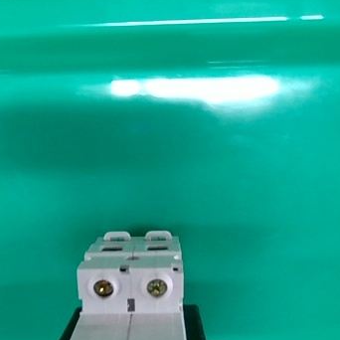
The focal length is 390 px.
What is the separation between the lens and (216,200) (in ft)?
0.572

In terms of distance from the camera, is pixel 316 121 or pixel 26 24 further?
pixel 316 121

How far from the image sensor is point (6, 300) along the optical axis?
17.9 centimetres

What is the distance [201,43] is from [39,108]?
7.4 centimetres

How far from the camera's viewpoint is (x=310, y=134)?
0.171 metres

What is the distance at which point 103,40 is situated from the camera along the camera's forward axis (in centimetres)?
14.1

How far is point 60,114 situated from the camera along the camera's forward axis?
0.546 ft

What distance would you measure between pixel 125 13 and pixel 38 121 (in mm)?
63

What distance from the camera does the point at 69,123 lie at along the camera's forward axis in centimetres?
16.7

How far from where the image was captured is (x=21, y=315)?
18.0 centimetres

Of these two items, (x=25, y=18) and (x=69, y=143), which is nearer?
(x=25, y=18)

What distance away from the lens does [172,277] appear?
12.8cm

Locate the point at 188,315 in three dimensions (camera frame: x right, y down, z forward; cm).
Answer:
(0.7, 5.6, 14.4)

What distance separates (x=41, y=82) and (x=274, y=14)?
97mm

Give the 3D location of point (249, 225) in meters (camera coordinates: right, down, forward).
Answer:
(0.036, 0.026, 0.177)

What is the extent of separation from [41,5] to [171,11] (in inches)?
1.75
